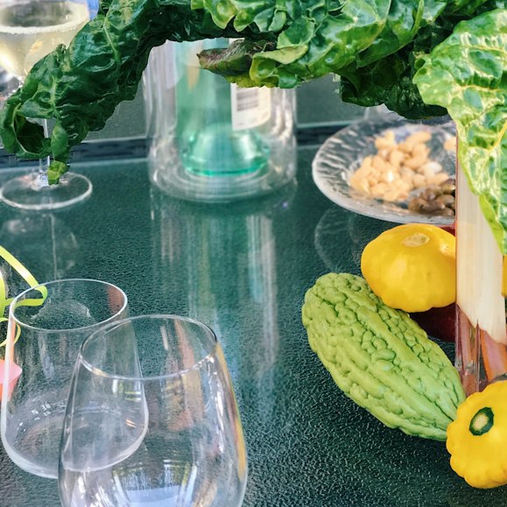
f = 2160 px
Input: Camera distance of the bitter melon seen at (x=381, y=356)?
Output: around 1.32 m
Input: will need to grip the bitter melon seen at (x=381, y=356), how wide is it
Output: around 0.06 m
